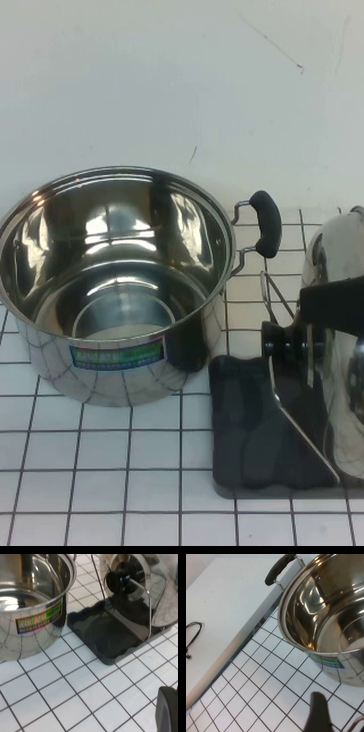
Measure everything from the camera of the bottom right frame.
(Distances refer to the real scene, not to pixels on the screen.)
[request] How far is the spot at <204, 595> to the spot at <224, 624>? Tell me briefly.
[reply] 29.5 cm
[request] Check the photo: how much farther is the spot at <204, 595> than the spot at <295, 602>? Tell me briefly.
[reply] Roughly 55.6 cm.
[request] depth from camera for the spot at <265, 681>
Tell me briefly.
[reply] Depth: 49.0 cm.
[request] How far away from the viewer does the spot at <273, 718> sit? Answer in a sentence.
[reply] It's roughly 42.4 cm from the lens.
